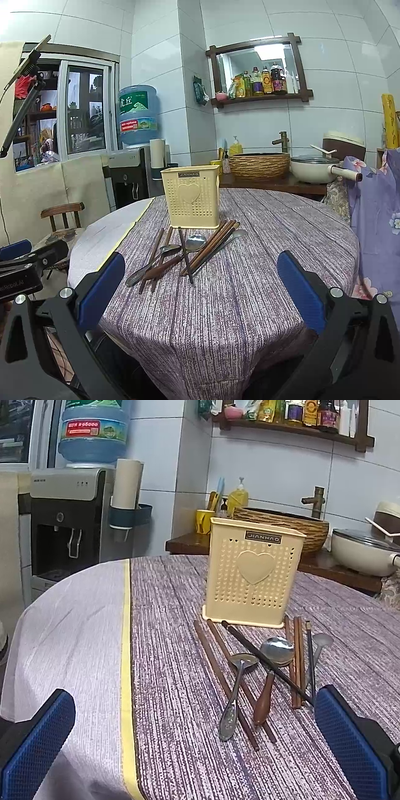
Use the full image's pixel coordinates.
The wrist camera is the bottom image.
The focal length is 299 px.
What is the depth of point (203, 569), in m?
0.740
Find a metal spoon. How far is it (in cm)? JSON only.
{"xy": [228, 723], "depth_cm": 25.8}
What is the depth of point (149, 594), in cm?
54.5
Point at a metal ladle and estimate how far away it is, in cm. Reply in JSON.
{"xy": [315, 653], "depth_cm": 39.8}
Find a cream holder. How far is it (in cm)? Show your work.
Location: (255, 575)
Opposite edges: (208, 568), (293, 578)
Size in pixels = sqrt((293 - 208)^2 + (578 - 568)^2) = 86 px
Physical size: about 13.2 cm
Distance from the camera = focal length * physical size / size in pixels = 299 * 13.2 / 86 = 45.9 cm
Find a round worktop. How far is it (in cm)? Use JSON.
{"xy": [379, 667], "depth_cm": 37.2}
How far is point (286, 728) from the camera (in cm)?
26.0
